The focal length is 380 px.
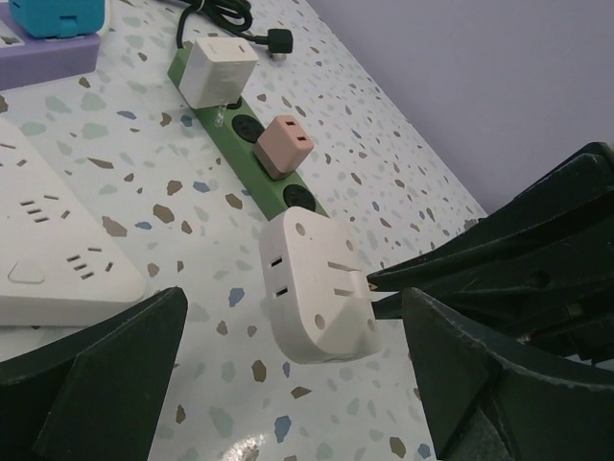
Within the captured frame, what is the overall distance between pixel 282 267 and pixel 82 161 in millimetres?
224

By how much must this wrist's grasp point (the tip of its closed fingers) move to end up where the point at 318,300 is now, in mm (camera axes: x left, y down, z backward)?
(-10, 1, 3)

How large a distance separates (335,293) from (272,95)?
39.4cm

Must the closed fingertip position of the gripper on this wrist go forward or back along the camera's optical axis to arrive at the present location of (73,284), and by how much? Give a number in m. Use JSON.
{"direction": "forward", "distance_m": 0.053}

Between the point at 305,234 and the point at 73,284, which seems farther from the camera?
the point at 73,284

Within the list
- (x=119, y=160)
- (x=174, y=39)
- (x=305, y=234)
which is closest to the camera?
(x=305, y=234)

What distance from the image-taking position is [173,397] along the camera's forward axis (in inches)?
9.24

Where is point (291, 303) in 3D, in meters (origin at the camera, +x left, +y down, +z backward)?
(0.008, 0.026, -0.138)

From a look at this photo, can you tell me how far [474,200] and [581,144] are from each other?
190 mm

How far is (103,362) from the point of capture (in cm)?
8.8

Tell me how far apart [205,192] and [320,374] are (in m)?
0.187

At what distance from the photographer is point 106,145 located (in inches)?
11.90

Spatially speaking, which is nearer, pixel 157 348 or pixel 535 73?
pixel 157 348

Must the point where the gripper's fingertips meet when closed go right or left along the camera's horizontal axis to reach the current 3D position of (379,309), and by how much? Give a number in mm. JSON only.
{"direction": "right", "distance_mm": 42}

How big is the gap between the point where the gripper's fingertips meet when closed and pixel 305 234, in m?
0.026

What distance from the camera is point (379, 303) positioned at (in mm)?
191

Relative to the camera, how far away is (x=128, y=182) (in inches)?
11.65

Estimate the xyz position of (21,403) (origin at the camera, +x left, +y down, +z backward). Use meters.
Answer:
(0.050, 0.029, -0.064)

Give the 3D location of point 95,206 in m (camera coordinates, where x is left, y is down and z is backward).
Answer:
(0.158, -0.019, -0.270)

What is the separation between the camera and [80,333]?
0.096 m

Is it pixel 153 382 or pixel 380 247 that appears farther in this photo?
pixel 380 247

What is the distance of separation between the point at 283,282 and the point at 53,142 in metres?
0.243

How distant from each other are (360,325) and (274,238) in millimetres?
52

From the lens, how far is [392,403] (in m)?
0.334

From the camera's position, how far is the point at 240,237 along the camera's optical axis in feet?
1.094

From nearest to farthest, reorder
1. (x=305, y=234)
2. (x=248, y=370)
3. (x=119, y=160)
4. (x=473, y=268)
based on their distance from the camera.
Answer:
(x=305, y=234)
(x=473, y=268)
(x=248, y=370)
(x=119, y=160)

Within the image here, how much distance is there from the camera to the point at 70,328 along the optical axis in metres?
0.221
